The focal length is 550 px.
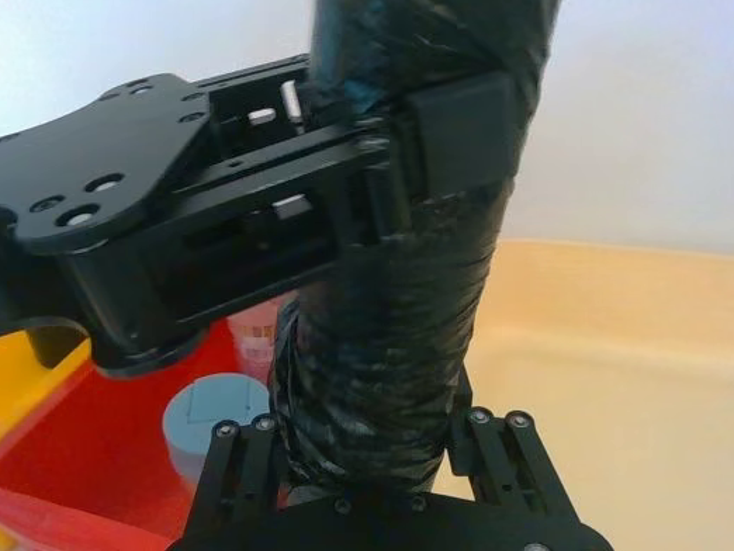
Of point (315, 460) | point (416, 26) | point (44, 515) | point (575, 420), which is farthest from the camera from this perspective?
point (575, 420)

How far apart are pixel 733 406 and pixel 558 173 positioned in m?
0.194

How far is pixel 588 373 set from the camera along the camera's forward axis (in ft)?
1.282

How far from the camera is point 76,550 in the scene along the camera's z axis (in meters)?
0.214

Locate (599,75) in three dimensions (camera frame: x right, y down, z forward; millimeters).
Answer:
(158, -136, 375)

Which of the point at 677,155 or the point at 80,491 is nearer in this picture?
the point at 80,491

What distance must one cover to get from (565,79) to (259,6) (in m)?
0.235

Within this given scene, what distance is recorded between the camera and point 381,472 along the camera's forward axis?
13.2cm

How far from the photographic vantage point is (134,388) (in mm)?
337

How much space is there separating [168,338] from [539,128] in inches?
15.02

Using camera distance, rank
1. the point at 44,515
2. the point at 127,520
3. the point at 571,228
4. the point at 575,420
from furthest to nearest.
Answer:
the point at 571,228 → the point at 575,420 → the point at 127,520 → the point at 44,515

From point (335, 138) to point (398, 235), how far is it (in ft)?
0.065

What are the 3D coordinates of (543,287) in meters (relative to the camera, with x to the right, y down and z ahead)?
(0.127, 0.008, 0.404)

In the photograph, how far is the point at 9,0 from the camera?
0.476m

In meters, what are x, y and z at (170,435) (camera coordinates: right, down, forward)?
(-0.086, 0.070, 0.240)

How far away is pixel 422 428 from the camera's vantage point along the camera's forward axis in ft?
0.439

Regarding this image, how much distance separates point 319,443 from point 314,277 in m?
0.052

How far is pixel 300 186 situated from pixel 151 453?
302mm

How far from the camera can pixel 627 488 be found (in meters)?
0.316

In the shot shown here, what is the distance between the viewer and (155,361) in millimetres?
79

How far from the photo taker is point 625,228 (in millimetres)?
431

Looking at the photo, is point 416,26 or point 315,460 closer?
point 416,26
